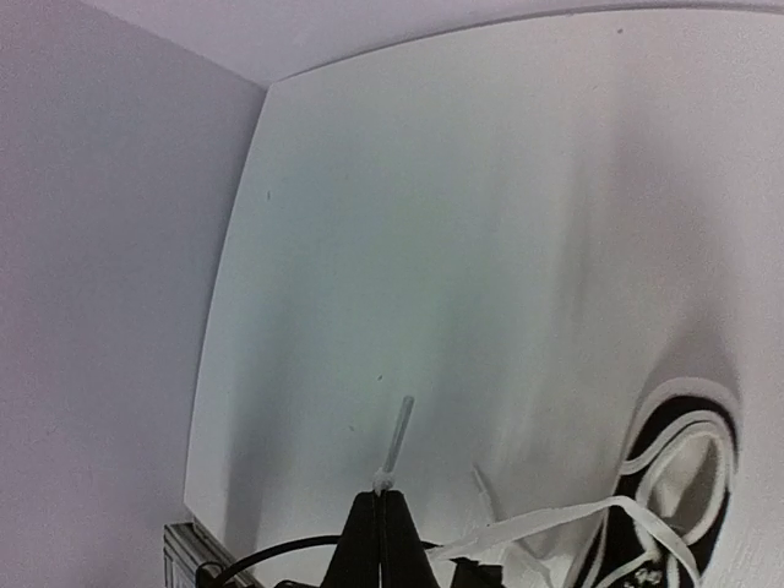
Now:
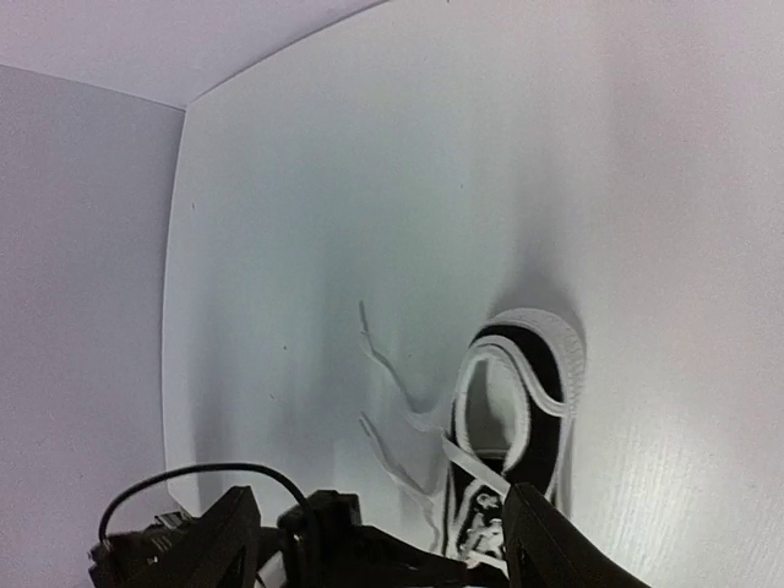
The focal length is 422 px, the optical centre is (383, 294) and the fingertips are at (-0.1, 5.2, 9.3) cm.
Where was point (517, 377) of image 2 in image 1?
[724, 457]
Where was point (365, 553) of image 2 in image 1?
out of view
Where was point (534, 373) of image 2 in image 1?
[732, 452]
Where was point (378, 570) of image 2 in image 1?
out of view
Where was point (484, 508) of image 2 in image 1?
[638, 583]
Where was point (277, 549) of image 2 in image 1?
out of view
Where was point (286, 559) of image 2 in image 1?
out of view
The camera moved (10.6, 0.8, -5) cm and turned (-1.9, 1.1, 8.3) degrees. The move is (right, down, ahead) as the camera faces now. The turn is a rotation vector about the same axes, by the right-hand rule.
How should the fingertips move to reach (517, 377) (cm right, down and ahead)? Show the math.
In image 1: (724, 457)
Lens distortion: too large to triangulate
Depth by eye ~ 20.3 cm
Right of the camera ~ 6.8 cm
Down from the camera ~ 4.2 cm
From the fingertips = (right, down, depth) - fingertips = (6.8, 4.2, 20.3) - (-0.1, 5.2, 9.3) = (6.9, -1.0, 11.0) cm
Between the fingers? no
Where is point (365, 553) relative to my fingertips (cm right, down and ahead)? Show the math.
In image 1: out of view, so can't triangulate
Depth by eye ~ 22.3 cm
Right of the camera ~ -1.1 cm
Down from the camera ~ 15.7 cm
From the fingertips = (right, down, depth) - fingertips = (-1.1, 15.7, 22.3) - (-0.1, 5.2, 9.3) = (-1.0, 10.5, 13.0) cm
Between the fingers? no
